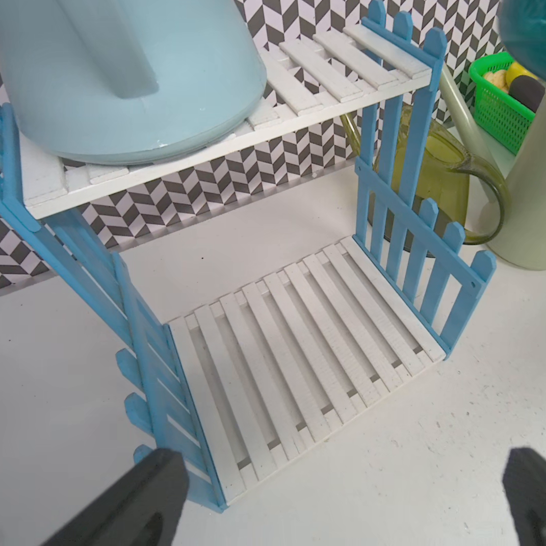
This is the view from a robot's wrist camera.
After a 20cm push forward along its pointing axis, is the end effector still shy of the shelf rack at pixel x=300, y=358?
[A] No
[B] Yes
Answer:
B
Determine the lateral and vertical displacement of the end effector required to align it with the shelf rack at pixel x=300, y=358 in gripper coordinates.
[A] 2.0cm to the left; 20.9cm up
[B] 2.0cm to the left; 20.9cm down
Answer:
B
